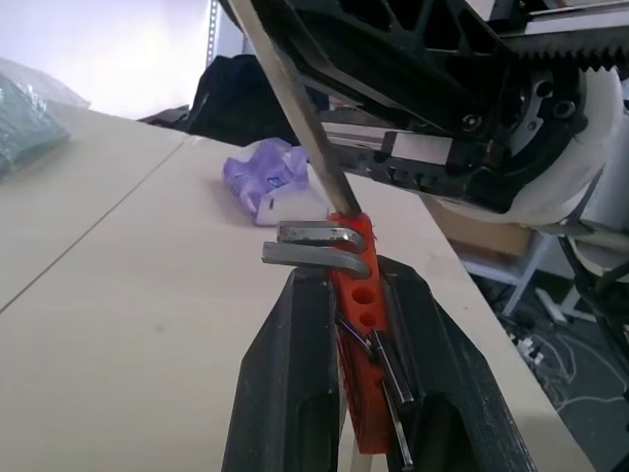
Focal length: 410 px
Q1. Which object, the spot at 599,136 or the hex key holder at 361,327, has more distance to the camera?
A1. The spot at 599,136 is the farther one.

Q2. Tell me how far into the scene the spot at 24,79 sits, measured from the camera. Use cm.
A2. Looks like 44.5 centimetres.

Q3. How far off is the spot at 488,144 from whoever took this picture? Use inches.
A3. Roughly 3.8 inches from the viewpoint.

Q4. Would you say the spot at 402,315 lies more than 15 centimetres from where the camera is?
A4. no

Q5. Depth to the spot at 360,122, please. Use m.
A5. Maybe 0.118 metres.

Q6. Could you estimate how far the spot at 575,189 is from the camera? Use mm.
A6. The depth is 112 millimetres.

